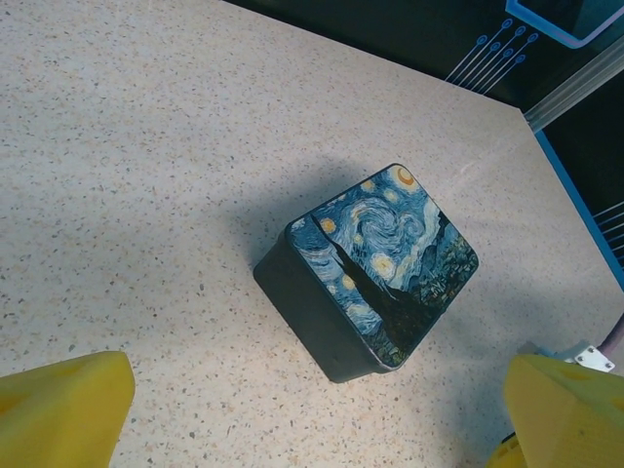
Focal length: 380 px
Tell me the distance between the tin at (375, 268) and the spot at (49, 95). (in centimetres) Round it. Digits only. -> 31
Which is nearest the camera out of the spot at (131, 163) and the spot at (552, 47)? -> spot at (131, 163)
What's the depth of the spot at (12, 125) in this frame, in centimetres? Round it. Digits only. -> 29
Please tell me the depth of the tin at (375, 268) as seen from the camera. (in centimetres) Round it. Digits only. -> 30
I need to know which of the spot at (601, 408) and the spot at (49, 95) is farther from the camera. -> spot at (49, 95)
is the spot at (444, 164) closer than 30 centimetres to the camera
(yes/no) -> No
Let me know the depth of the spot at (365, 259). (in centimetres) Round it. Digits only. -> 30
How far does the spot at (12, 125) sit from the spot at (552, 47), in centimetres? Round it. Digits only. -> 83
